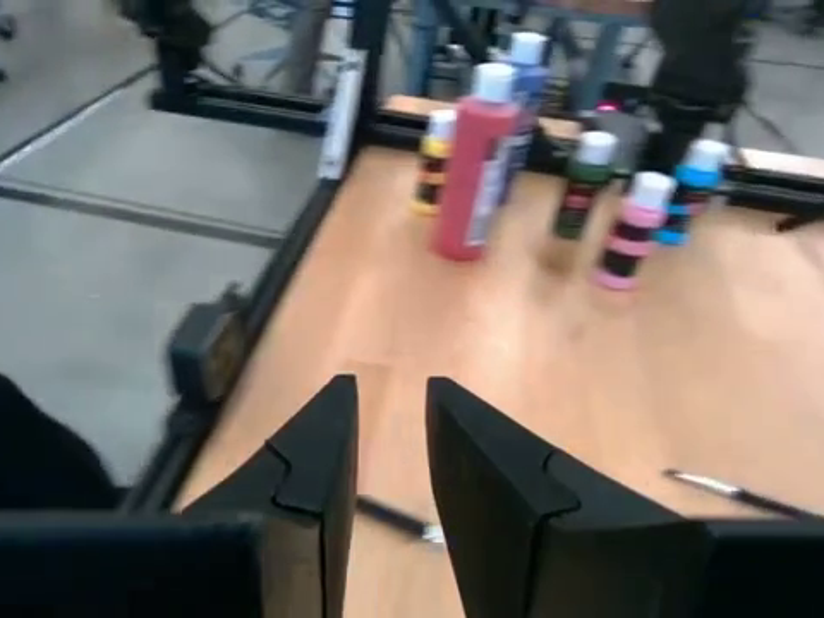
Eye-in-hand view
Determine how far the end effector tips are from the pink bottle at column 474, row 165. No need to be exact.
38 centimetres
